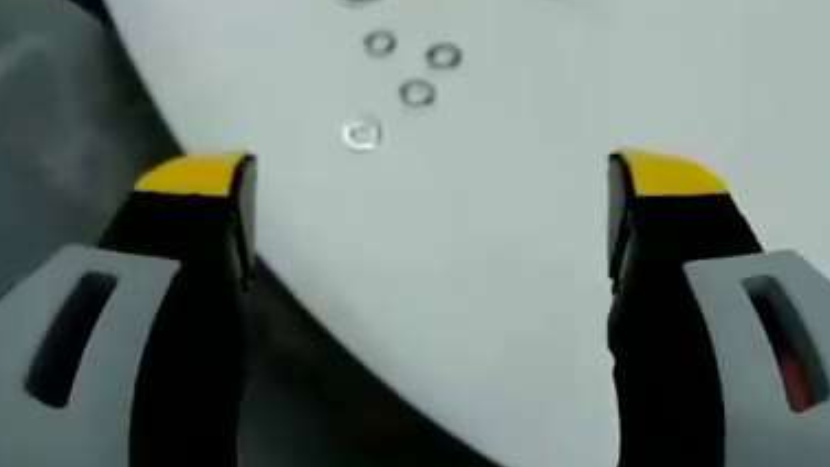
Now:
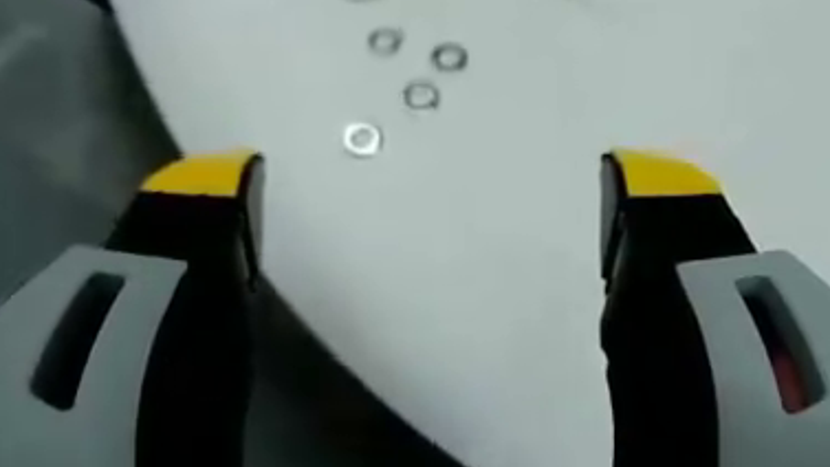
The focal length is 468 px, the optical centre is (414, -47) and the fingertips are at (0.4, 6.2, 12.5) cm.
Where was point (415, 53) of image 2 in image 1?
[410, 53]
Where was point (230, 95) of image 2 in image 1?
[228, 99]
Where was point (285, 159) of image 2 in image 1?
[279, 158]
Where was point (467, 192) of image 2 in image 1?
[464, 184]
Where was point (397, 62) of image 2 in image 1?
[392, 62]
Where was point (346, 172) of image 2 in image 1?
[345, 169]
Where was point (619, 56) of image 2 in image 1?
[608, 53]
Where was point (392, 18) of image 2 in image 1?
[387, 21]
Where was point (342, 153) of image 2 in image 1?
[341, 148]
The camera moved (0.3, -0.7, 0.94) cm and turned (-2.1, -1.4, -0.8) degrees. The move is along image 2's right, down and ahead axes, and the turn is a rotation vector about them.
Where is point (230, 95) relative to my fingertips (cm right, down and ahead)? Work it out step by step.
Match in image 1: (228, 99)
Lens distortion: large, but it mostly cancels out here
Corrected for the turn = (228, 99) rotated by (2.1, 1.4, 0.8) degrees = (241, 77)
Shift in y = 77 - 95 = -18 px
Pixels from centre = 77 - (-47) = 124 px
Depth = (focal length * move down - pixels from centre * move ahead) / shift = (468 * (-0.7) - 124 * 0.94) / (-18) = (-327.6 - 116.56) / (-18) = -444.16 / (-18) = 24.7 cm
Right of the camera: about -10.7 cm
Down from the camera: about 8.3 cm
From the fingertips = (right, down, depth) - fingertips = (-10.7, 8.3, 24.7) - (0.4, 6.2, 12.5) = (-11.1, 2.1, 12.2) cm
Between the fingers? no
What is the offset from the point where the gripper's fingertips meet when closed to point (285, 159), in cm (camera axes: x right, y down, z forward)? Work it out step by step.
Match in image 1: (279, 158)
Lens distortion: large, but it mostly cancels out here
Corrected for the turn = (279, 158) rotated by (2.1, 1.4, 0.8) degrees = (291, 135)
Shift in y = 135 - 159 = -24 px
Pixels from centre = 135 - (-47) = 182 px
Depth = (focal length * move down - pixels from centre * move ahead) / shift = (468 * (-0.7) - 182 * 0.94) / (-24) = (-327.6 - 171.08) / (-24) = -498.68 / (-24) = 20.8 cm
Right of the camera: about -6.4 cm
Down from the camera: about 10.2 cm
From the fingertips = (right, down, depth) - fingertips = (-6.4, 10.2, 20.8) - (0.4, 6.2, 12.5) = (-6.8, 4.0, 8.3) cm
Between the fingers? no
